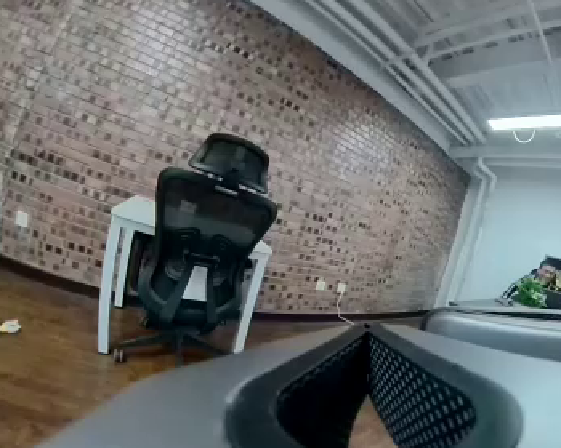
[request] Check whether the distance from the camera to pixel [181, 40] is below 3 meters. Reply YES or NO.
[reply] YES
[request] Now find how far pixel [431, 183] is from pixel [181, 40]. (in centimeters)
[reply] Around 292.3 centimeters
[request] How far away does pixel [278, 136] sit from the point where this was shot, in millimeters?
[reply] Around 1840 millimeters
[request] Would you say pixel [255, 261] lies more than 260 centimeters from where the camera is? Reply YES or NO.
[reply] NO
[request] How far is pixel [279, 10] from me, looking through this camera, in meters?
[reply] Around 1.598 meters
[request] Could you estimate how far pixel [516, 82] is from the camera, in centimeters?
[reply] Around 138.9 centimeters
